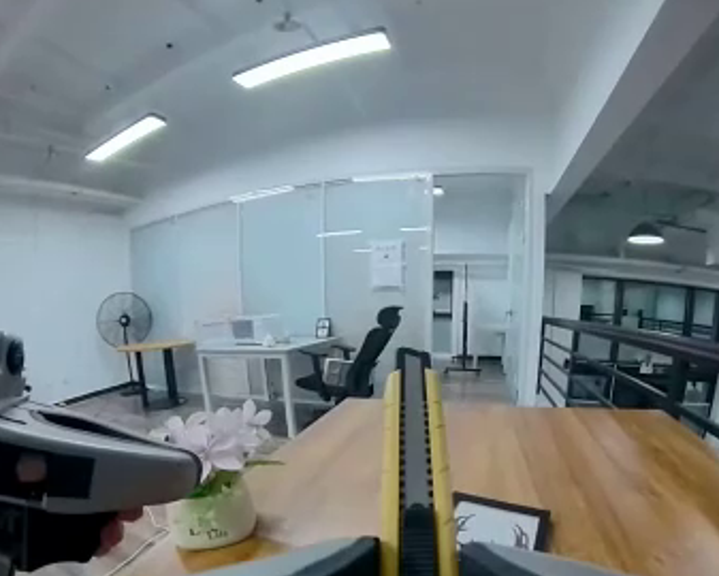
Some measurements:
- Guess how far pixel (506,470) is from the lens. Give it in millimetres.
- Roughly 471 millimetres
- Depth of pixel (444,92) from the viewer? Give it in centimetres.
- Roughly 305.5 centimetres
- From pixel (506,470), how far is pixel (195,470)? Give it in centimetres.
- Roughly 53.3 centimetres
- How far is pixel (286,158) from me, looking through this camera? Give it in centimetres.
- Roughly 369.7 centimetres
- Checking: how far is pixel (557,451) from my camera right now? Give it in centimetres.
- Roughly 51.4 centimetres
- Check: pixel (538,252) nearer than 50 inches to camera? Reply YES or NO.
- NO
